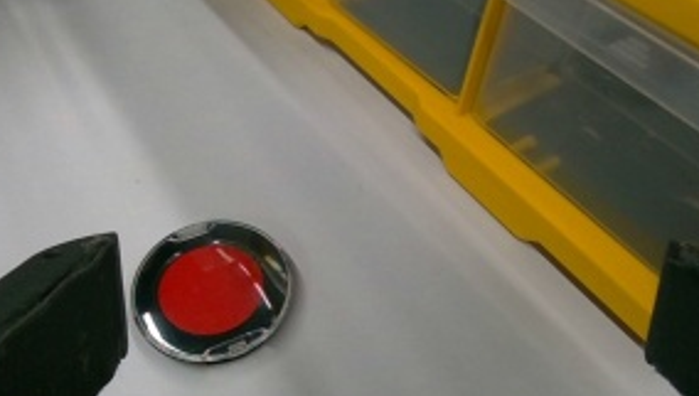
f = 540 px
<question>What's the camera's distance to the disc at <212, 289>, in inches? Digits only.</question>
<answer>8.1</answer>
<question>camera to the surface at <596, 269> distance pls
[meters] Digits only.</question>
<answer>0.206</answer>
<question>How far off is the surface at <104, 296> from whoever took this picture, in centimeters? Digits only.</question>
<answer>8.1</answer>
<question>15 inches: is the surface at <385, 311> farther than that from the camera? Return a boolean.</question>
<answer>false</answer>
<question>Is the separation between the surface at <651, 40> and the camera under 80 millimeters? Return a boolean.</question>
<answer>false</answer>
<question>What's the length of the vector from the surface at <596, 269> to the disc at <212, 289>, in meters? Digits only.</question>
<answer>0.148</answer>
